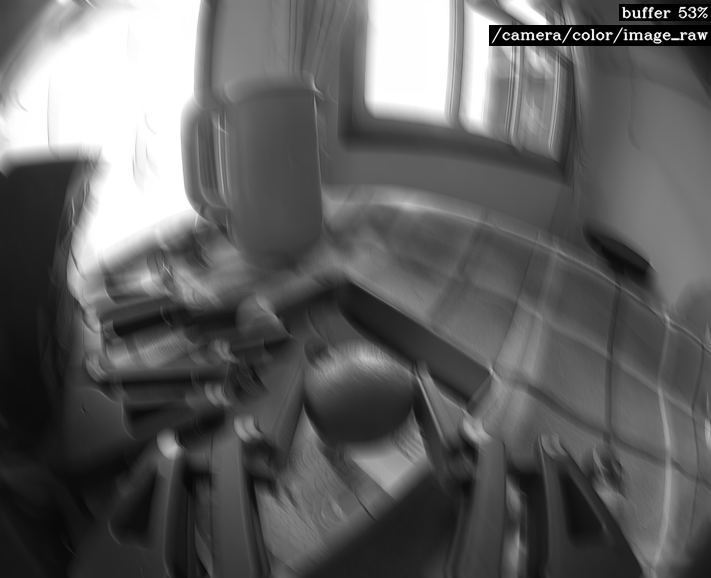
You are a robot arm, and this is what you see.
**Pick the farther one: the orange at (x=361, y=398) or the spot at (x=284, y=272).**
spot at (x=284, y=272)

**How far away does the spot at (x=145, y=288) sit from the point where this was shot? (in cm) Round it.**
13

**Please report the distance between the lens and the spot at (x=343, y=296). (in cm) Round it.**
23

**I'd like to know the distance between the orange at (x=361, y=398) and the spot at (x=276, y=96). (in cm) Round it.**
31

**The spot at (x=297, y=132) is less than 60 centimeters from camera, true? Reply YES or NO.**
YES

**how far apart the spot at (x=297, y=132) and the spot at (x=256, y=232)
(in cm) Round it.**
14

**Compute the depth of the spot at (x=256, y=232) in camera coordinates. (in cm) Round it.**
32

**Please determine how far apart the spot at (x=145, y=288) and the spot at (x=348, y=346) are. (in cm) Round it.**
16

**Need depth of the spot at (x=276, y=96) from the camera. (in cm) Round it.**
23

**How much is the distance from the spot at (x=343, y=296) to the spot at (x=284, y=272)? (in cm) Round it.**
11

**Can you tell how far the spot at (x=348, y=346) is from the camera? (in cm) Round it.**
22

